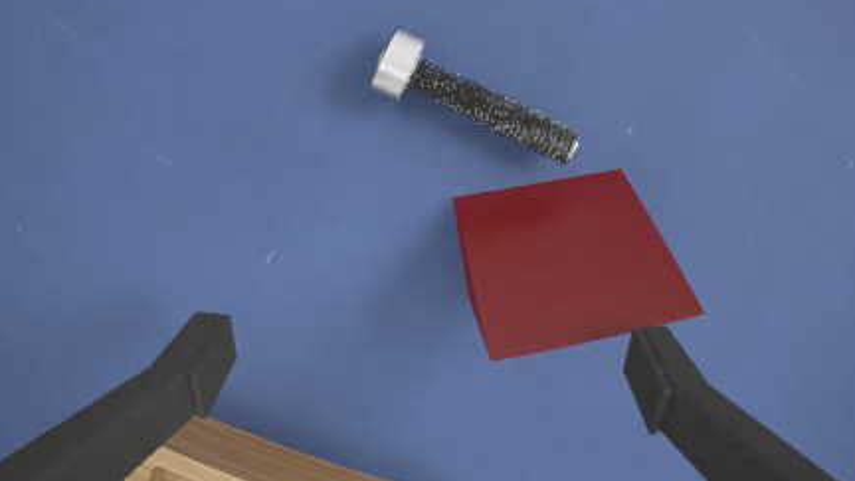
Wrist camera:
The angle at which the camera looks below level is 79°.
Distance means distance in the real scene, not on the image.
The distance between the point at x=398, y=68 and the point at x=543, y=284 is 2.8 in.
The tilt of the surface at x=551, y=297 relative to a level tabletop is 58°.
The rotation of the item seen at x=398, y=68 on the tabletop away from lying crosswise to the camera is 25°.
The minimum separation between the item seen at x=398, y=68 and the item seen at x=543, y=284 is 0.4 in.
